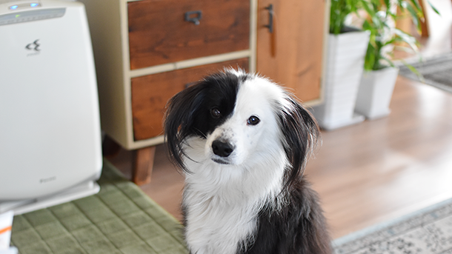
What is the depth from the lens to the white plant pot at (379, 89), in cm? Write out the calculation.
Edges: (383, 68), (373, 119)
Physical size across the line of sight: about 29.6 cm
Size in the image = sqrt((383 - 373)^2 + (119 - 68)^2) = 52 px
Focal length: about 500 px
Distance from the camera = focal length * physical size / size in the image = 500 * 29.6 / 52 = 284.6 cm
